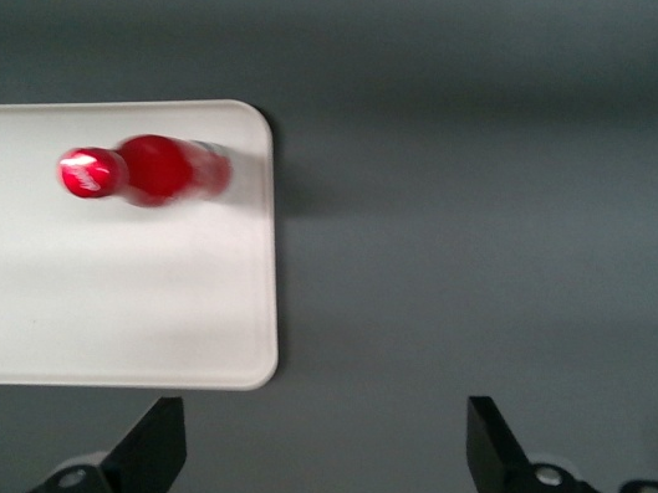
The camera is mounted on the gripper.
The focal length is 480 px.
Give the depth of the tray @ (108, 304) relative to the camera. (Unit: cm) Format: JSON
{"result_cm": 46.7}

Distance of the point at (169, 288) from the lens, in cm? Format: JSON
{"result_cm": 46.0}

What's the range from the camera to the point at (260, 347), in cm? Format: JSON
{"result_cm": 46.0}

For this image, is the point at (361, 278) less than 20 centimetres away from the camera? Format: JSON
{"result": false}

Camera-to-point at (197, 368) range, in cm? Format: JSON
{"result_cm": 46.8}

